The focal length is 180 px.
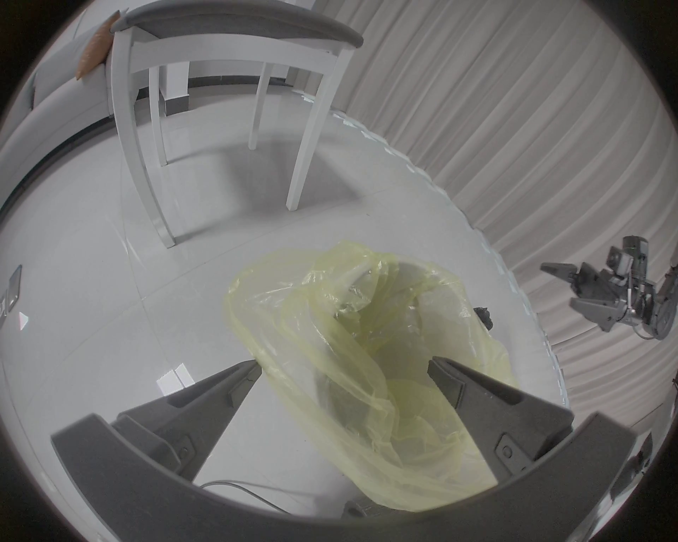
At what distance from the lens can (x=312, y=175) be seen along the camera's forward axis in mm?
632

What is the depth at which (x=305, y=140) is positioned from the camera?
1.139 ft

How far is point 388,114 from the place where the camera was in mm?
1034

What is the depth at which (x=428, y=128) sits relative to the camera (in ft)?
3.118

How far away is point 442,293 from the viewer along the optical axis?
0.744ft

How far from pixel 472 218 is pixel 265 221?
1.243m

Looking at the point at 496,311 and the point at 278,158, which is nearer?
the point at 278,158

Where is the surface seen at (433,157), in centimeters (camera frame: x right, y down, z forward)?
(63.3, -78.6, 103.9)

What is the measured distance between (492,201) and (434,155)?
0.486 meters

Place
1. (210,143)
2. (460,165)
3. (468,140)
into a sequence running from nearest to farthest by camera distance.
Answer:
1. (210,143)
2. (468,140)
3. (460,165)

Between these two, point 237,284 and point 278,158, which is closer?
point 237,284

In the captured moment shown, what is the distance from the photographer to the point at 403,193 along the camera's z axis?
2.773 feet

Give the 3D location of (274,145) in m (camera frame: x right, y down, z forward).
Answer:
(-0.275, -0.541, 0.653)

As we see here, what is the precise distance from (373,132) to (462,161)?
0.679 m

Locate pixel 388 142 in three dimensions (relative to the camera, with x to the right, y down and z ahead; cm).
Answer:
(35.5, -95.3, 114.0)

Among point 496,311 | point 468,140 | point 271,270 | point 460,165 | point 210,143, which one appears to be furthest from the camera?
point 460,165

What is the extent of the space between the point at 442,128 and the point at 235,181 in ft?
3.965

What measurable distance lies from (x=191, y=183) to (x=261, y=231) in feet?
0.965

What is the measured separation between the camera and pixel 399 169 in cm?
101.3

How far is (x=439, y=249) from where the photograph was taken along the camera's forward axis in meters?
0.723

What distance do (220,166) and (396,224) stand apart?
65.8 cm

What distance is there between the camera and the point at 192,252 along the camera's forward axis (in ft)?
1.116
